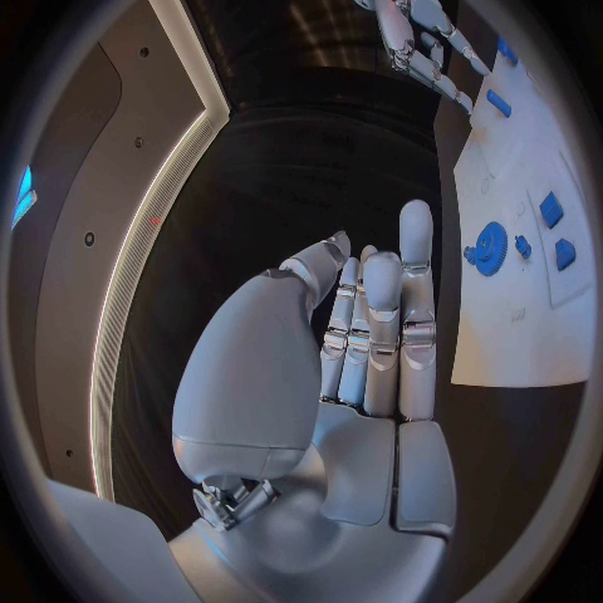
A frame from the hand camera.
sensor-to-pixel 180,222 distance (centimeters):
96.4
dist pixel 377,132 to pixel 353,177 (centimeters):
39.8
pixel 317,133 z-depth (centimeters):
86.9
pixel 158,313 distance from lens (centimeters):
80.4
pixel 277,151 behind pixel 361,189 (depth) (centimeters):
20.3
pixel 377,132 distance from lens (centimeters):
77.7
